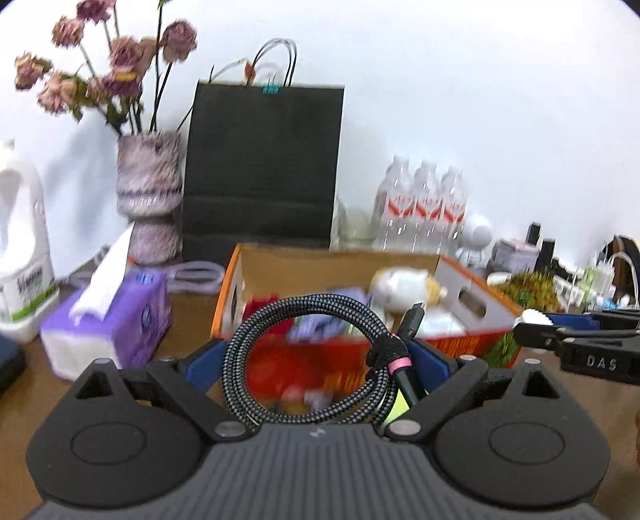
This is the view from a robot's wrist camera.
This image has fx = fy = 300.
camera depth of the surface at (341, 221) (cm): 59
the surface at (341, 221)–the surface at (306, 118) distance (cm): 22
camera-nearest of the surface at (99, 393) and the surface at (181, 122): surface at (99, 393)
